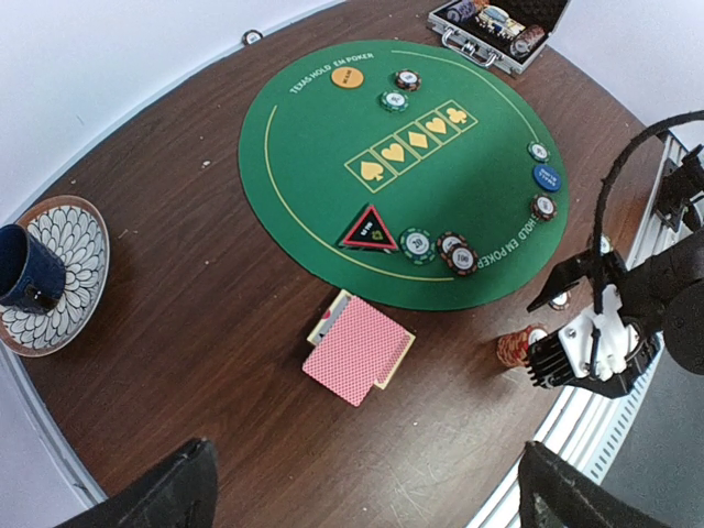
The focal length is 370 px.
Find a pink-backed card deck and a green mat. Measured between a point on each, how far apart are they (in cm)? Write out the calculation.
Pink-backed card deck: pixel (358, 349), depth ≈ 34.7 cm
Green mat: pixel (330, 154), depth ≈ 46.1 cm
Gap across the image ≈ 23.0 cm
Depth gap = 46.1 - 34.7 = 11.4 cm
Total distance = √(gap across the image² + depth gap²) = √(23.0² + 11.4²) = 25.7 cm
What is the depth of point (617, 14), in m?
0.508
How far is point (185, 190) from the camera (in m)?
0.425
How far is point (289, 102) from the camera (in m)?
0.488
